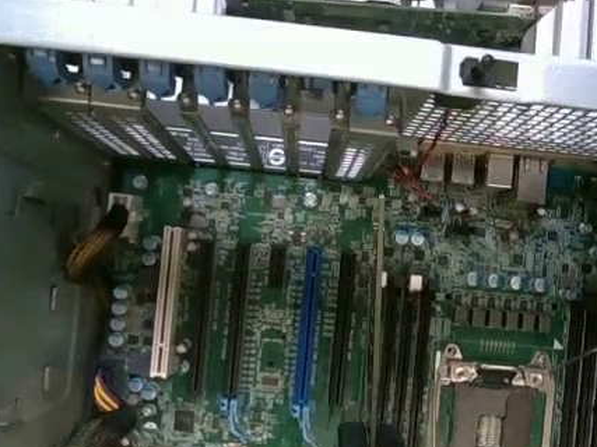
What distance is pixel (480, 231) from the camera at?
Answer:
approximately 330mm
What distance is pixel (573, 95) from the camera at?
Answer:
approximately 184mm
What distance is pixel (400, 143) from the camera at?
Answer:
approximately 300mm
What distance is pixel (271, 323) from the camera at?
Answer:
approximately 324mm
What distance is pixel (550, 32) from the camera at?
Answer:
approximately 366mm
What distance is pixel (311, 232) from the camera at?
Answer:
approximately 330mm
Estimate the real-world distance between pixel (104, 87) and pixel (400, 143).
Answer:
approximately 154mm
